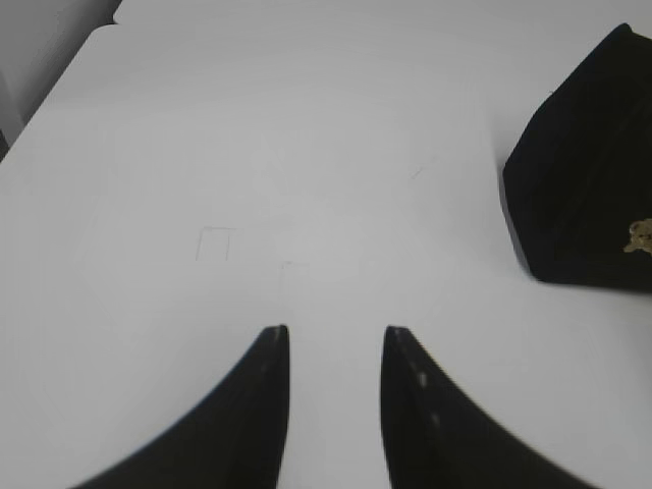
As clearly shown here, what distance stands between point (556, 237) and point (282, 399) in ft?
1.072

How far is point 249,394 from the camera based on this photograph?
0.279 ft

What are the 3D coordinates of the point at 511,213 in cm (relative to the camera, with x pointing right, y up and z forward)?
(15.9, 1.5, 43.5)

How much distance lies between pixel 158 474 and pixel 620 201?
35.1 cm

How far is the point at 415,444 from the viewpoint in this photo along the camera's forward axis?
84 millimetres

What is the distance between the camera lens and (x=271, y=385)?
0.296ft

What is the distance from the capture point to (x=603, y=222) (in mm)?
349

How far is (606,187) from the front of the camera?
33.8cm

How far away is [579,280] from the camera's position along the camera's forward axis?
1.253ft

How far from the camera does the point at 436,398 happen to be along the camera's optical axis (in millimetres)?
85

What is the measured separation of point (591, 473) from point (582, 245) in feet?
0.500

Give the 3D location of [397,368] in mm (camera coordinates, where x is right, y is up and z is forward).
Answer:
(13, -27, 98)

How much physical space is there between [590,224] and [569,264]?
36 mm

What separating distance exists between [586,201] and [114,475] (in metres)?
0.358

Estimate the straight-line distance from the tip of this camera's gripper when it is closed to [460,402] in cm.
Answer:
4.1

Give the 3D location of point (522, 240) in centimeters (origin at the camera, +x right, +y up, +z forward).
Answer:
(15.9, -0.9, 41.3)

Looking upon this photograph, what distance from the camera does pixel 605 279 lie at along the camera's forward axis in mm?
377

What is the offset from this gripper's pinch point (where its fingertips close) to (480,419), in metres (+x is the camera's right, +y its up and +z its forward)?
(0.022, 0.003, -0.040)

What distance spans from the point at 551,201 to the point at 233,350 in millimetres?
259

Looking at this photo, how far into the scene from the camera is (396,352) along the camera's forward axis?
4.02 inches
